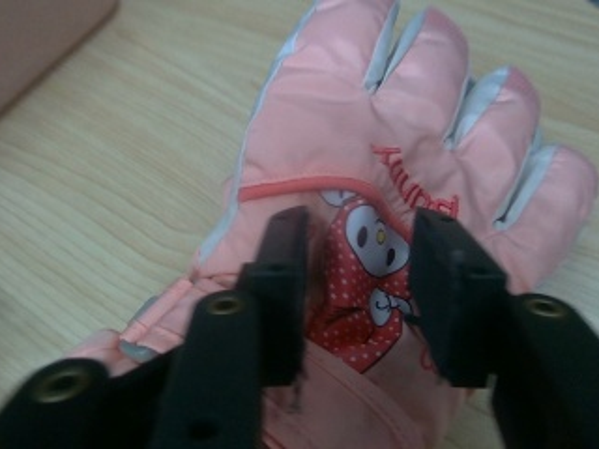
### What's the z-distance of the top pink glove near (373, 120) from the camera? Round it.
12 cm.

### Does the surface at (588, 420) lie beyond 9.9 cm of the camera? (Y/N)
N.

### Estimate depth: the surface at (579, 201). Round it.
12 cm.

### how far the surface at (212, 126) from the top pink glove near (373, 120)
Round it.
14 cm.

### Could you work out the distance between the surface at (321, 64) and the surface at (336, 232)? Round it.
6 cm.

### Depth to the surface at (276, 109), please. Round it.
12 cm.

